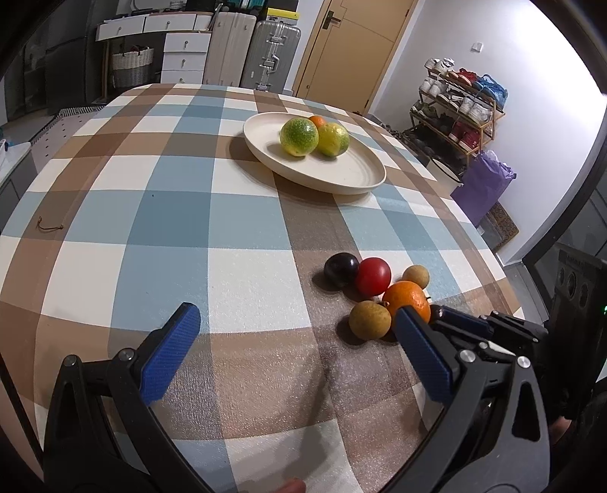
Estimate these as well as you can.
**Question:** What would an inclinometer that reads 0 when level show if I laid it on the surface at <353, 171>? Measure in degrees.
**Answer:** 2°

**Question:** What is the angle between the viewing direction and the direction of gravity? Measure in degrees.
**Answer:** 44°

